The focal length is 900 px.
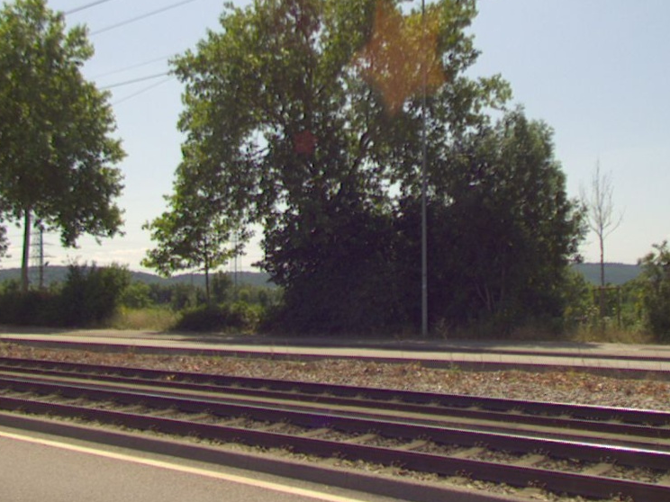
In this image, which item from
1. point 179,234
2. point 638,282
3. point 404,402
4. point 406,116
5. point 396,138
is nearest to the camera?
point 404,402

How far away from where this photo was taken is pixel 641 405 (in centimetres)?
1278

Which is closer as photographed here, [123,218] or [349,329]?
[349,329]

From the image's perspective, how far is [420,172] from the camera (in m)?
38.4

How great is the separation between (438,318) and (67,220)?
22.9m

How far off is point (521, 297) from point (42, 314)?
2432 cm

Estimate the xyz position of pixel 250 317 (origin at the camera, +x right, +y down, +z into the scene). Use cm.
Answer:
(-349, 264, 3691)

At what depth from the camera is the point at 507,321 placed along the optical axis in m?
29.7

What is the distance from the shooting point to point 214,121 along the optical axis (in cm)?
3307

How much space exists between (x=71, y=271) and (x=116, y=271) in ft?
10.1

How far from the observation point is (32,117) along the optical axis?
46527 mm

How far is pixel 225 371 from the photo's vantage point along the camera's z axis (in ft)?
57.9

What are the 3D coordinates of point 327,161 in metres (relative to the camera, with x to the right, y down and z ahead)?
(-0.29, -3.16, 32.72)

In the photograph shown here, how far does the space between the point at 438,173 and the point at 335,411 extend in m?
22.3

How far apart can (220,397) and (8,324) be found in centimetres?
3433

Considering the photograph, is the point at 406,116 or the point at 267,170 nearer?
the point at 267,170

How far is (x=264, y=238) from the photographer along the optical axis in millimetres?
34288

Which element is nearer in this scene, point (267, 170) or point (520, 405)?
point (520, 405)

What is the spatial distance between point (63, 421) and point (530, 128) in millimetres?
23269

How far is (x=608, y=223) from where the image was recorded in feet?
96.1

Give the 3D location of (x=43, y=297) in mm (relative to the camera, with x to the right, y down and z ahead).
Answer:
(-14772, 2293, 45032)

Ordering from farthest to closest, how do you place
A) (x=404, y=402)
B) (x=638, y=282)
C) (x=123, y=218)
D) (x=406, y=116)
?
(x=123, y=218), (x=406, y=116), (x=638, y=282), (x=404, y=402)

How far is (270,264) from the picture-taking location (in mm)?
35089
